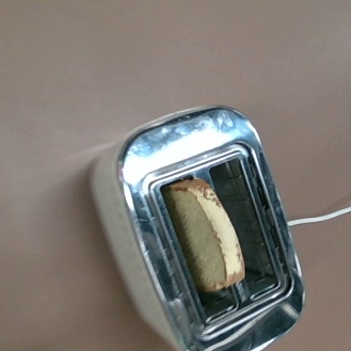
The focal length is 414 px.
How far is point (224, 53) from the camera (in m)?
0.595
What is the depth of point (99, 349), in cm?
53.4
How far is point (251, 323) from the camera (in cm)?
41.8
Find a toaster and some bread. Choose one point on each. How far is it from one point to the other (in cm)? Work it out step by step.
Toaster: at (139, 251), depth ~ 37.6 cm
Bread: at (205, 233), depth ~ 36.6 cm
Offset in the image plane ~ 6.2 cm
Depth offset = 37.6 - 36.6 = 1.0 cm
Distance = sqrt(offset in the image plane**2 + depth offset**2) = sqrt(6.2**2 + 1.0**2) = 6.3 cm
